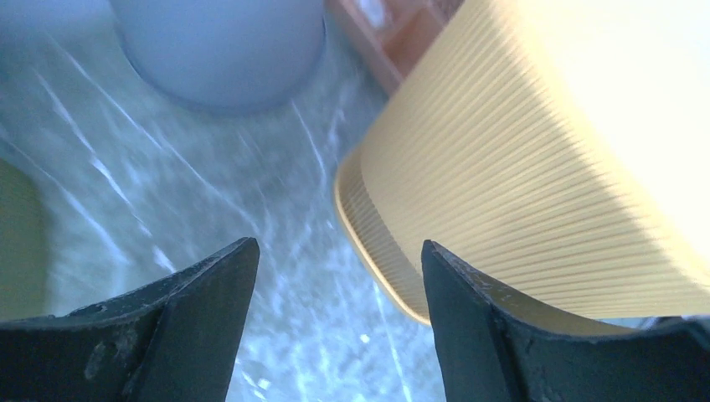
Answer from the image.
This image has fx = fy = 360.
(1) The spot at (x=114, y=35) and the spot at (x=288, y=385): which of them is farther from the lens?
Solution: the spot at (x=114, y=35)
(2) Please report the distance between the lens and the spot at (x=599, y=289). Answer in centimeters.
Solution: 18.0 cm
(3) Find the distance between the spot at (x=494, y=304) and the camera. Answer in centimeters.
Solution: 8.1 cm
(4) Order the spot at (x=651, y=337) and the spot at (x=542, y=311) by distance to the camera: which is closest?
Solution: the spot at (x=651, y=337)
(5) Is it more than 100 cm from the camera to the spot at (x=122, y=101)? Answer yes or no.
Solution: no
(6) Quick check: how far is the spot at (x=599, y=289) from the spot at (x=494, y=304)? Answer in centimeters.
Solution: 13.7 cm
